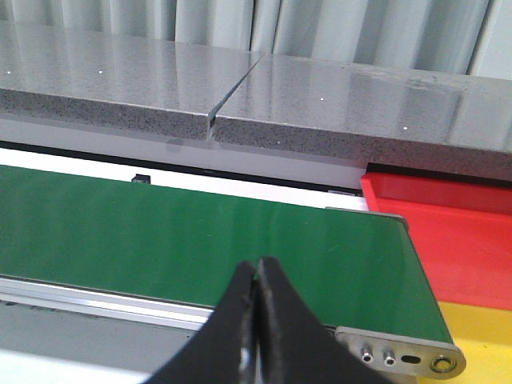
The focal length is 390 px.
Query: side-to-side offset of the yellow tray at 481,330 from fingertips
Use cm. A rough figure will do. Tell me briefly.
Result: Something like 19 cm right.
Query: How far past the fingertips, in the pointing direction, is the yellow tray at 481,330 in cm? A rough figure will do. Tell me briefly.
Result: Estimated 17 cm.
Query: For the yellow tray at 481,330, give the up-or-down offset from the gripper's boresight in the wrist image. Use cm. A rough figure will do. Tell me briefly.
Result: Estimate: 16 cm down.
